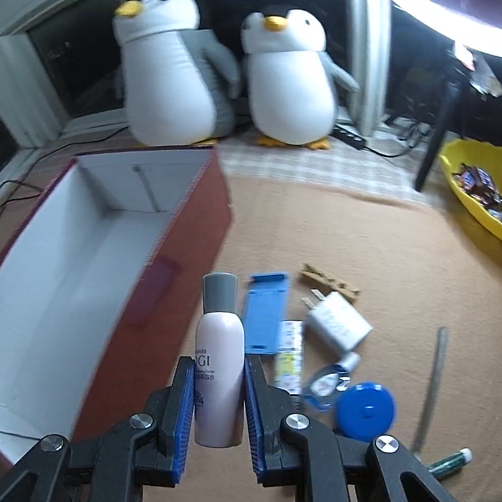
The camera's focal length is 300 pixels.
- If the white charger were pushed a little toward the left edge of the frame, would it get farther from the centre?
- No.
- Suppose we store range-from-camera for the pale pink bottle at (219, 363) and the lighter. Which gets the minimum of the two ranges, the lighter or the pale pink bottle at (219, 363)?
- The pale pink bottle.
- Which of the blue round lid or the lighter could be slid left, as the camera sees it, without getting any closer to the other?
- The lighter.
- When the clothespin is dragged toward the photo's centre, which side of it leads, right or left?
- Left.
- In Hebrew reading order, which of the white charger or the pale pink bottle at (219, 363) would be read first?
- The white charger.
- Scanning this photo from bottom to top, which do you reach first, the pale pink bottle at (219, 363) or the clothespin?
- The pale pink bottle.
